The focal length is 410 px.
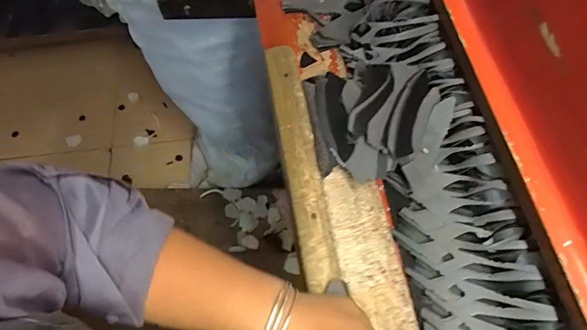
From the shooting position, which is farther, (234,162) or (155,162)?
(155,162)

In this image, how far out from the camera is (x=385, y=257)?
1.512 ft

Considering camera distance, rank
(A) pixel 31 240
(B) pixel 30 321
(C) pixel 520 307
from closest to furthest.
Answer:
(B) pixel 30 321 → (A) pixel 31 240 → (C) pixel 520 307

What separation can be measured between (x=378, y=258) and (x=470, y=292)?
105 millimetres

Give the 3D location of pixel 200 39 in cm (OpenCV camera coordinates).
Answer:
(-21.3, -28.8, 93.3)

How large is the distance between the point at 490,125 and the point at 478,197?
0.087 m

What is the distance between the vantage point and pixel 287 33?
62.8cm

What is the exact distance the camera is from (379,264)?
45.7 centimetres

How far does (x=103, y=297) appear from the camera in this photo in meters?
0.313

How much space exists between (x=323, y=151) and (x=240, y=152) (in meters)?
0.884

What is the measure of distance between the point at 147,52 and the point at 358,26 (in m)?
0.730

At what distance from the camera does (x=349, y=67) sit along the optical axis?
1.917ft

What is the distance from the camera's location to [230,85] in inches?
42.45

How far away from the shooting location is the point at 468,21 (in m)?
0.537

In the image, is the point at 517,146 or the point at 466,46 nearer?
the point at 517,146

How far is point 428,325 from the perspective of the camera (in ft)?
1.418

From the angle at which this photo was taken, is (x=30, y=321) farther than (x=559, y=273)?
No

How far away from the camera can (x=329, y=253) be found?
427 mm

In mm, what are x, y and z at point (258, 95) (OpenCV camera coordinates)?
(-94, -189, 1095)

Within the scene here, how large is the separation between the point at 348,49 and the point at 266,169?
0.863 m

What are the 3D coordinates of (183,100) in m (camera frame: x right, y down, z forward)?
(-0.338, -0.197, 1.246)

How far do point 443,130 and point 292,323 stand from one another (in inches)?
12.71

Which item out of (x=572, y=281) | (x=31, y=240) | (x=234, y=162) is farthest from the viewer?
(x=234, y=162)
